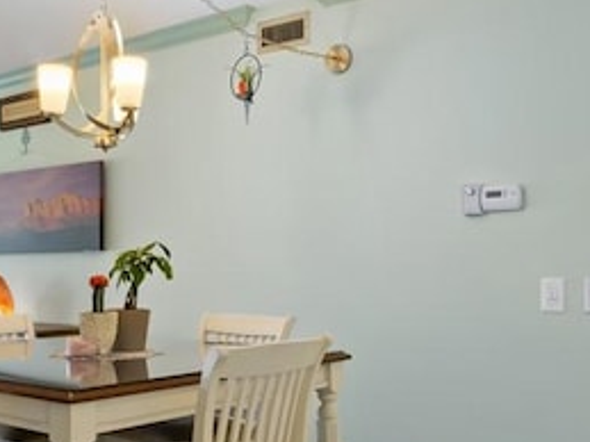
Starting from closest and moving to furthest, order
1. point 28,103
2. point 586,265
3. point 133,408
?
point 133,408 → point 586,265 → point 28,103

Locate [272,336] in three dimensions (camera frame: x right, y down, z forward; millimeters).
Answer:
(-87, 425, 2857)

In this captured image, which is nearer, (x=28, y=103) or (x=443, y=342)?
(x=443, y=342)

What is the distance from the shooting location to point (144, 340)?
8.51 feet

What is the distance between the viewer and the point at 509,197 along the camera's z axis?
2899 millimetres

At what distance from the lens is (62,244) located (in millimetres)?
4311

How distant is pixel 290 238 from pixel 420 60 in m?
0.90

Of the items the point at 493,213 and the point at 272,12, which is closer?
the point at 493,213

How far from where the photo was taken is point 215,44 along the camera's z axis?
149 inches

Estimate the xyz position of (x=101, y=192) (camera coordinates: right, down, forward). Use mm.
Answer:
(-1041, -150, 4155)

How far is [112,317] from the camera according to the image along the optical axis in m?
2.48

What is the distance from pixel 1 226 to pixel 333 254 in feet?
7.73

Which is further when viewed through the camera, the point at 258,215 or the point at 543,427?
the point at 258,215

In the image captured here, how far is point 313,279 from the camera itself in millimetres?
3359

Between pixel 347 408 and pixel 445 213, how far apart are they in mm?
894

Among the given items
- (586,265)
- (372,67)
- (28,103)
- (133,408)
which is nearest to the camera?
(133,408)

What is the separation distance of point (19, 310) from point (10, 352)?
196cm

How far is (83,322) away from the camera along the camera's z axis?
2.45 m

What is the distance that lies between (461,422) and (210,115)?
1809 mm

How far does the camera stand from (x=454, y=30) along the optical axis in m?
3.09

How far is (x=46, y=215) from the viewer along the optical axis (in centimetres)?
439

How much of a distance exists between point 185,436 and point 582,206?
1.55m

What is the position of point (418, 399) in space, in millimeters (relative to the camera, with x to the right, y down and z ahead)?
(479, 705, 3071)
